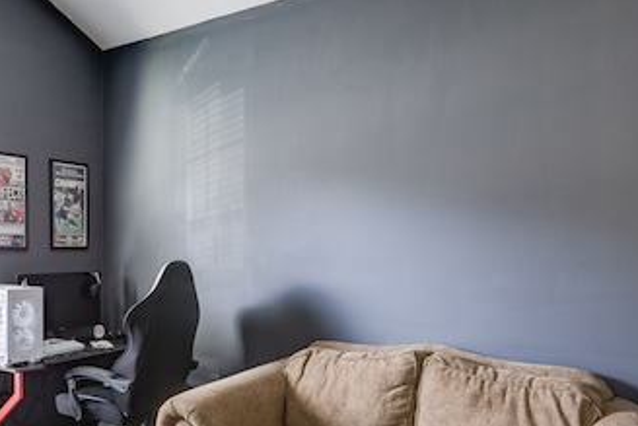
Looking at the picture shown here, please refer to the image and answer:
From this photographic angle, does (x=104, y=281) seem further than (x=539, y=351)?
Yes

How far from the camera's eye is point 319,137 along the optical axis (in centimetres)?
301

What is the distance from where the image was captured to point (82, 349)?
2.84 m

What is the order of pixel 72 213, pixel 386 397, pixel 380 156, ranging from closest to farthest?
pixel 386 397, pixel 380 156, pixel 72 213

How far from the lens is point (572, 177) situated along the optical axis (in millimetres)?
2510

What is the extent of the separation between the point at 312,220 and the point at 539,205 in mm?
1071

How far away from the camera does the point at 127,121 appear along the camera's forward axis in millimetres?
3649

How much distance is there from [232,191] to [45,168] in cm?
122

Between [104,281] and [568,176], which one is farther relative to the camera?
[104,281]

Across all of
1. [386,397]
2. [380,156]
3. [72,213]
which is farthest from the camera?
[72,213]

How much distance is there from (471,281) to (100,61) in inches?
111

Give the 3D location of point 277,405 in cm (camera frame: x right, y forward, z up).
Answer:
(-20, 251, -90)

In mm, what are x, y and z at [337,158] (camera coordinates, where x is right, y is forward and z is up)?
(75, 2962, 276)

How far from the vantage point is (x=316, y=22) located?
3.04 metres

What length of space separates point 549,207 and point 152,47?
99.0 inches

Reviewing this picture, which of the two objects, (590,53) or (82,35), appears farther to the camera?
(82,35)

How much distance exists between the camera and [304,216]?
119 inches

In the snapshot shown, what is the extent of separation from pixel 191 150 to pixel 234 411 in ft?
5.73

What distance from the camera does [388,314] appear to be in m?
2.80

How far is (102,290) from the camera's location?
144 inches

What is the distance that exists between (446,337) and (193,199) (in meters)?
1.68

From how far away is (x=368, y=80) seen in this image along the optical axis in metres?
2.91

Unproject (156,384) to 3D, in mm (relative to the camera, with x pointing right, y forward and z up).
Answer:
(-835, 2673, -879)
